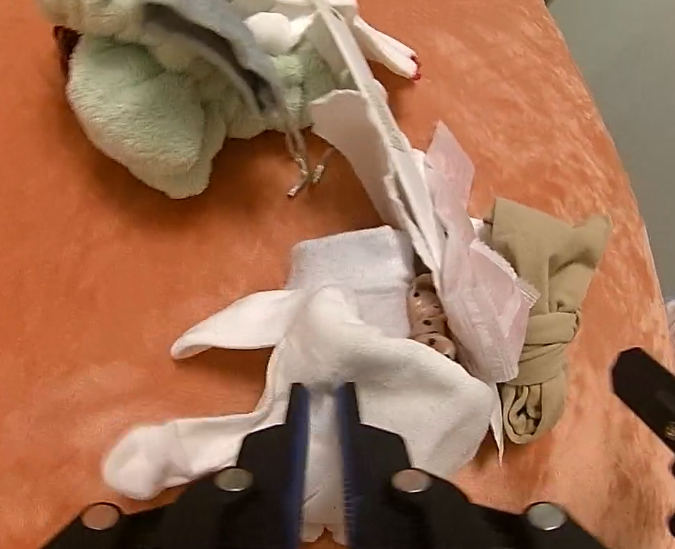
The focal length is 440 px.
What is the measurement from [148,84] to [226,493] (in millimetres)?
134

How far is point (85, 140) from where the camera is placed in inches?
6.88

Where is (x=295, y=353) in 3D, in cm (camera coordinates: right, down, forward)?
(-1.2, 2.3, 12.4)

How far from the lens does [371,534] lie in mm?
69

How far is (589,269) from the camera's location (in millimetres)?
179

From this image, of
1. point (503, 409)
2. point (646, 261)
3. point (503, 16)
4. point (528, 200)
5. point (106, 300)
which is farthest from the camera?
point (503, 16)

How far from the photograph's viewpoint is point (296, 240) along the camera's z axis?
197 mm

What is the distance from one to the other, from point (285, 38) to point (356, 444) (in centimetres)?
16.9

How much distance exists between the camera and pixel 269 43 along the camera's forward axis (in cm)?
17.4

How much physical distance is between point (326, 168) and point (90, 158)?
0.117m

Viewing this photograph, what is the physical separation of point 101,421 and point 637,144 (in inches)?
62.06

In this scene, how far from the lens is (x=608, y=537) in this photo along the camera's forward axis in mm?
191

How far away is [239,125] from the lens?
0.612ft

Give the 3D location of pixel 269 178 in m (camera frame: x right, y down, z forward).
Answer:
(-0.032, -0.046, 0.205)

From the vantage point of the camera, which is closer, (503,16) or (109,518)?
(109,518)

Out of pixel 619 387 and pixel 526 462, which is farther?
pixel 526 462

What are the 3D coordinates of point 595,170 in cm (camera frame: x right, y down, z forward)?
(23.2, -9.3, 33.5)

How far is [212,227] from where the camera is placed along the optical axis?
0.184m

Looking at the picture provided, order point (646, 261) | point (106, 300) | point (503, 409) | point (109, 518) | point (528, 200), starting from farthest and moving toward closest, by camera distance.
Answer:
point (646, 261), point (528, 200), point (503, 409), point (106, 300), point (109, 518)

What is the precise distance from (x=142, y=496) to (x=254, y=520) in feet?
0.199

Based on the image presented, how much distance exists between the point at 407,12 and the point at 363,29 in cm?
14.3

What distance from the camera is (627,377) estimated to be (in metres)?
0.124

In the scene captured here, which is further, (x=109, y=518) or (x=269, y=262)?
(x=269, y=262)
